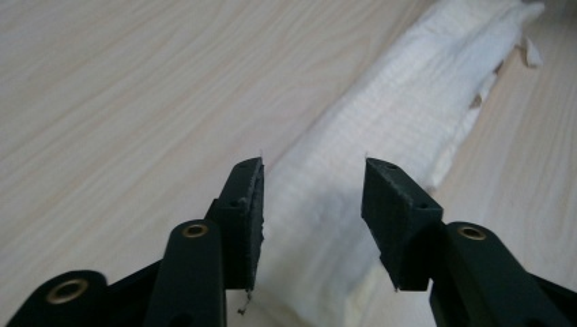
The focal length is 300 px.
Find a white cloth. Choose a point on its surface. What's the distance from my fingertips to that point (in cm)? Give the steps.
Where the fingertips would meet: pixel (313, 183), depth ≈ 11.4 cm
White cloth: pixel (402, 119), depth ≈ 20.7 cm
Ahead = object depth − fingertip depth = 20.7 − 11.4 = 9.3 cm
Right of the fingertips ≈ 7.0 cm
Down from the fingertips ≈ -3.9 cm
Distance = √(ahead² + right² + down²) = √(9.3² + 7.0² + (-3.9)²) = 12.3 cm
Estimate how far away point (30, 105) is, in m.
0.21
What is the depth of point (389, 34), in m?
0.25
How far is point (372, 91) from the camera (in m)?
0.22
